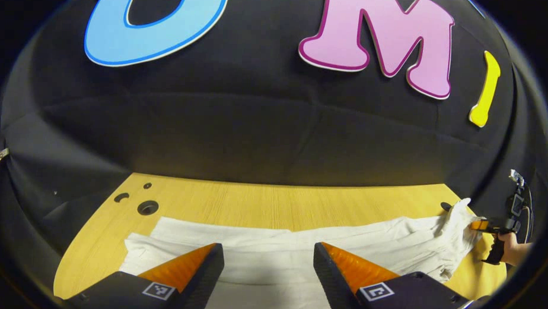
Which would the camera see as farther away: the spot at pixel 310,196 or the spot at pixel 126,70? The spot at pixel 310,196
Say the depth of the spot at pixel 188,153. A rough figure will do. About 15 in
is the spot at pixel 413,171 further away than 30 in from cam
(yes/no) No
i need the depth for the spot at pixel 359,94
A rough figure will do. About 11 in
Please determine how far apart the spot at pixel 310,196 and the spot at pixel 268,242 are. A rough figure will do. About 7 in
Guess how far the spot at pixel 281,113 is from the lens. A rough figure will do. About 12 in
